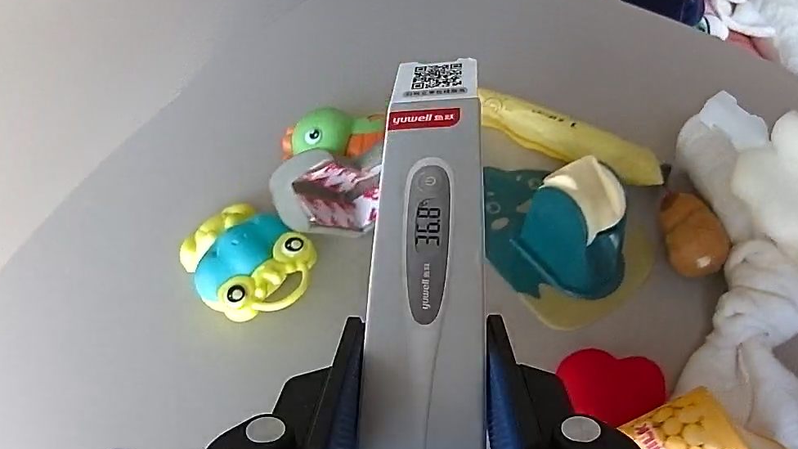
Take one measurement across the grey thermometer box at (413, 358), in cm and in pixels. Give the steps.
True size ≈ 2.6 cm
Opposite edges: (364, 356), (485, 361)
Apparent size = √((485 - 364)² + (361 - 356)²) = 121 px
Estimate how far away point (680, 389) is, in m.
0.20
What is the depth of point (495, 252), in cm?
25.1
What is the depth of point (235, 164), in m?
0.29
